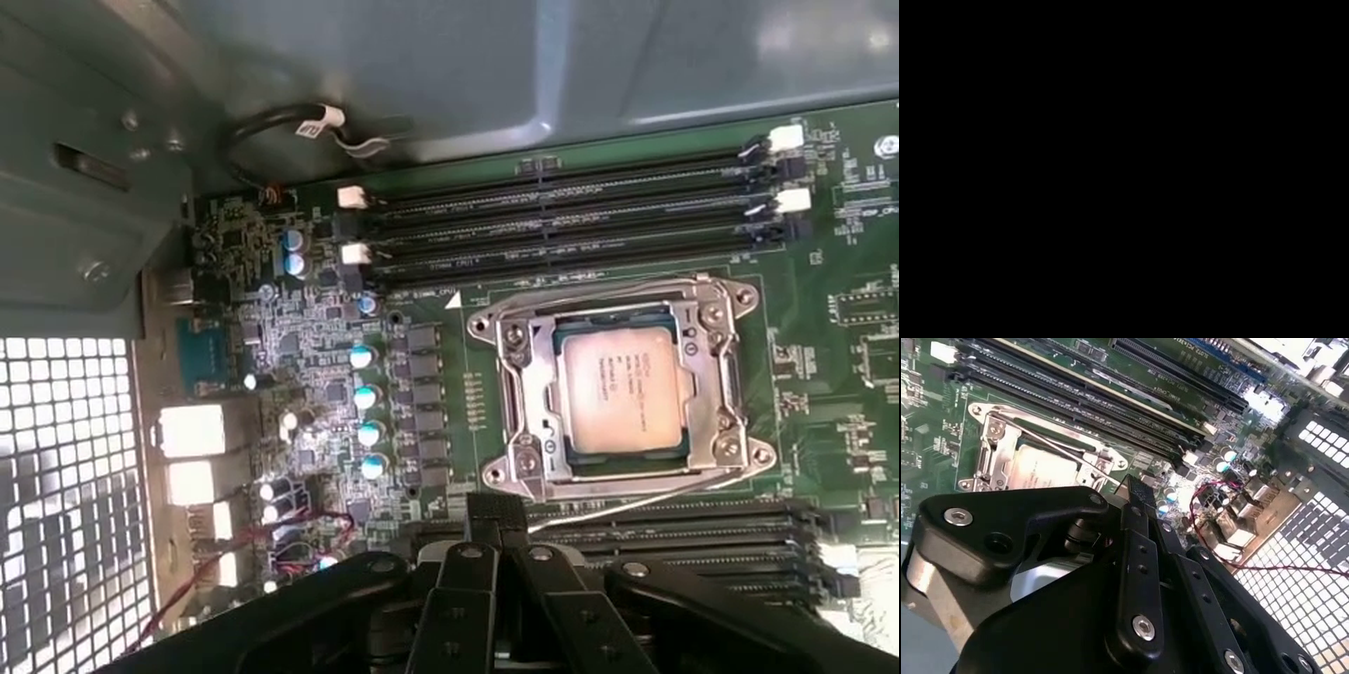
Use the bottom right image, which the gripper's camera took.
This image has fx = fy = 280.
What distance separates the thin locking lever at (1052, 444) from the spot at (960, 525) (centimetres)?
about 11.6 cm
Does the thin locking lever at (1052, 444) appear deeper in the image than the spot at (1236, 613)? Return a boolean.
true
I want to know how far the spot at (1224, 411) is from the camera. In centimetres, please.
about 17.7 cm
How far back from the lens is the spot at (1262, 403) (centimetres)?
about 17.8 cm
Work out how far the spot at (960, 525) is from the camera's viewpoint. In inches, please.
about 2.7 in
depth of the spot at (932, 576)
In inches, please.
about 2.6 in
